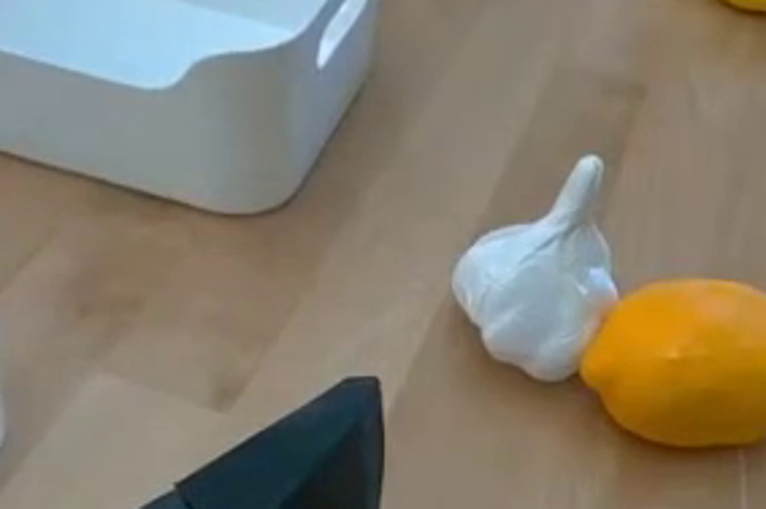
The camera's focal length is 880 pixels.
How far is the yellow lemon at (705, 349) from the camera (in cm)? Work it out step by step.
Physical size: about 5.8 cm
Edge pixels: (645, 436), (749, 288)
Size in pixels = sqrt((749 - 645)^2 + (436 - 288)^2) = 181 px
Depth = focal length * physical size / size in pixels = 880 * 5.8 / 181 = 28.2 cm
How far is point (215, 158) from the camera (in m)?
0.312
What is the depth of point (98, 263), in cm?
31.3
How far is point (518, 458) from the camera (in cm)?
28.4
